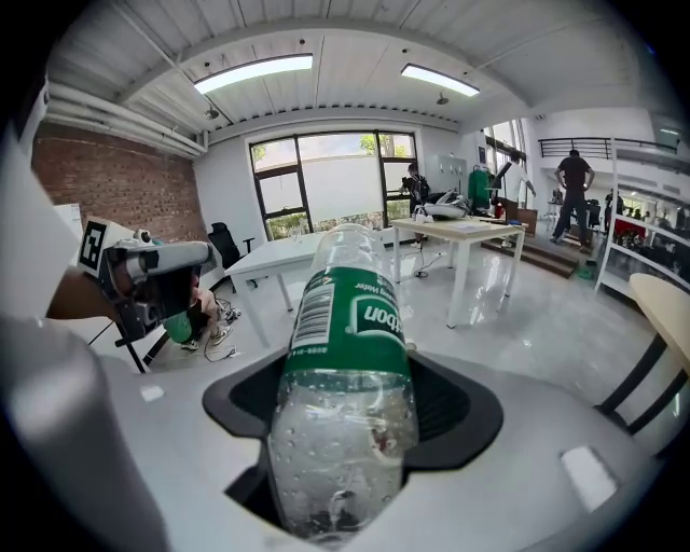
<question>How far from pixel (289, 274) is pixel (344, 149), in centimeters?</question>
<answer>263.3 centimeters</answer>
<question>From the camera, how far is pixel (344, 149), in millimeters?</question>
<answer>Approximately 2767 millimeters.</answer>
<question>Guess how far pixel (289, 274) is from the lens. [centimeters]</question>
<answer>Around 253.6 centimeters.</answer>
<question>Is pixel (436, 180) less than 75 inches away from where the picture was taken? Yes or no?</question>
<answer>No</answer>
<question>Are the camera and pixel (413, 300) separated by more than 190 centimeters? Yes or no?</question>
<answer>No</answer>
